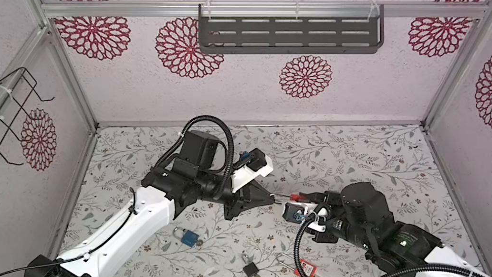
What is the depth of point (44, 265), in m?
0.44
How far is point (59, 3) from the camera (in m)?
0.93
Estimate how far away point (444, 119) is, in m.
1.22
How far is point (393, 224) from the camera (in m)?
0.59
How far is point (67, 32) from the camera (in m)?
1.01
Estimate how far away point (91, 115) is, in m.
1.22
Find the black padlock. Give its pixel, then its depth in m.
(251, 268), 0.907 m
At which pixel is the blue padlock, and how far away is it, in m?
(190, 238), 0.957 m
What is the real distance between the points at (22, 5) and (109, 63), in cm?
25.9
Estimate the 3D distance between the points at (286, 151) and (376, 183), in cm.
29.7
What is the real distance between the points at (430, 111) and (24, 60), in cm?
123.7
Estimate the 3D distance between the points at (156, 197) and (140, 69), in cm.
67.0
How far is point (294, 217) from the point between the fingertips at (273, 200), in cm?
11.5
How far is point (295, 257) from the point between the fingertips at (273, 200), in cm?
15.2
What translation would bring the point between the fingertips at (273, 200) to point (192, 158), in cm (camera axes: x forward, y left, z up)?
-11.4, 15.2, 8.8
